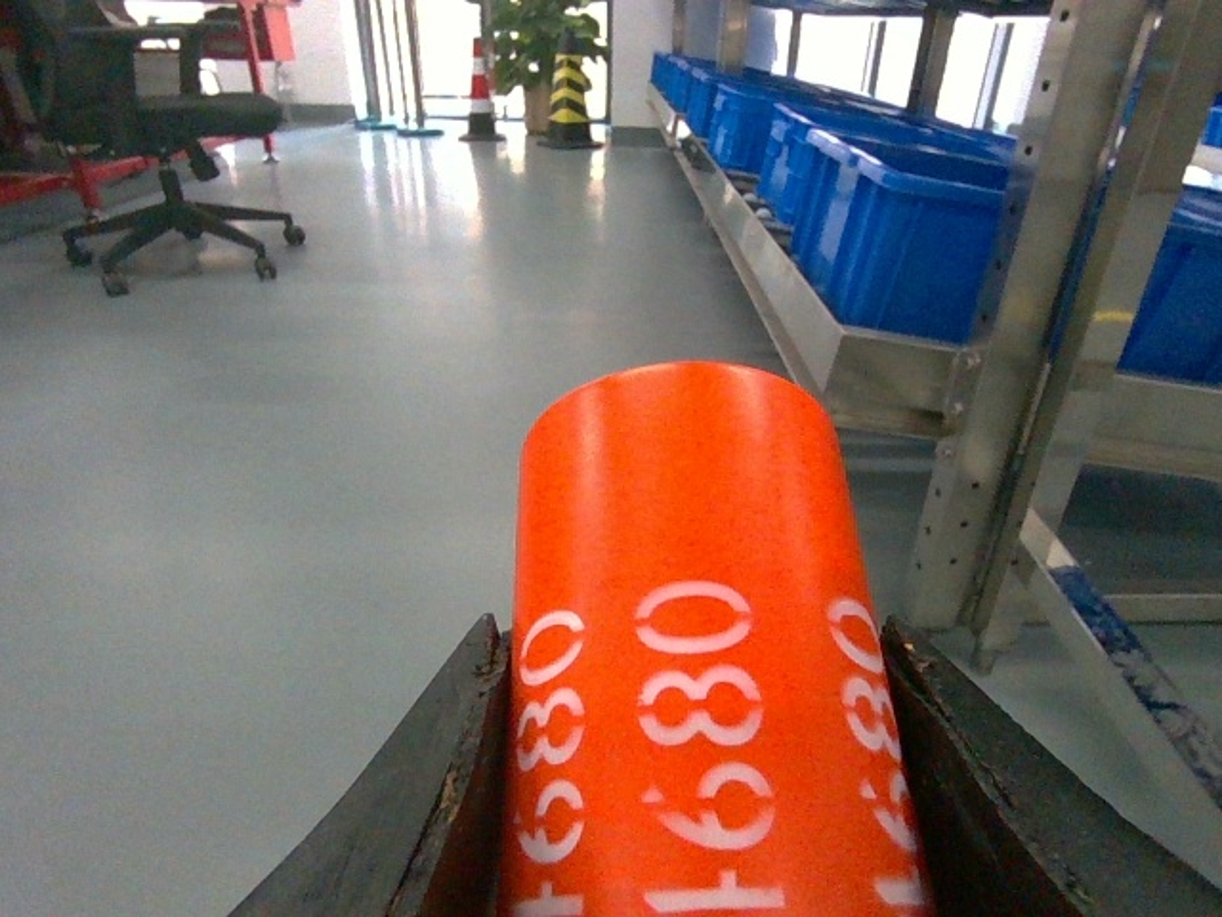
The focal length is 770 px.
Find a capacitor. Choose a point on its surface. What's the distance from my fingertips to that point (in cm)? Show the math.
Where the fingertips would meet: pixel (690, 649), depth ≈ 10.0 cm
Capacitor: pixel (688, 574), depth ≈ 7.8 cm
Ahead = object depth - fingertip depth = 7.8 - 10.0 = -2.2 cm
Right of the fingertips ≈ -0.2 cm
Down from the fingertips ≈ -1.3 cm
Total distance = √(ahead² + right² + down²) = √((-2.2)² + (-0.2)² + (-1.3)²) = 2.6 cm
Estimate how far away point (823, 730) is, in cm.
7.2
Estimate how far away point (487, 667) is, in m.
0.075
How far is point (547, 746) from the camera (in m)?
0.076
